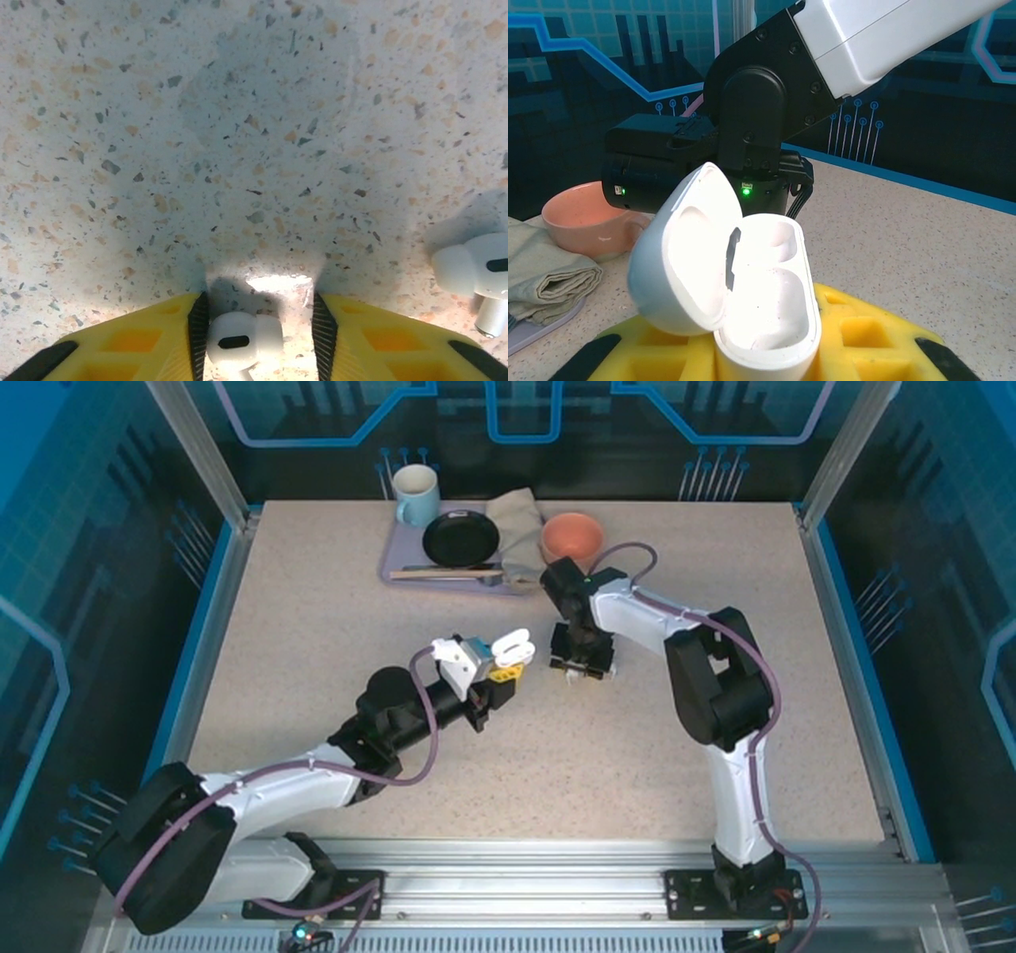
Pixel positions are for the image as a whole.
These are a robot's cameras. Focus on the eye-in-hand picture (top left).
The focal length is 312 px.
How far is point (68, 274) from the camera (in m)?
0.094
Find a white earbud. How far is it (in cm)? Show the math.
Position in the image: (235, 339)
Endpoints: (207, 346), (282, 346)
Size in pixels = 282 - 207 = 75 px
Real size: about 2.1 cm
Depth = focal length * real size / size in pixels = 312 * 2.1 / 75 = 8.7 cm
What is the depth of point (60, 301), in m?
0.098
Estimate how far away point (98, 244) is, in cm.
8.9
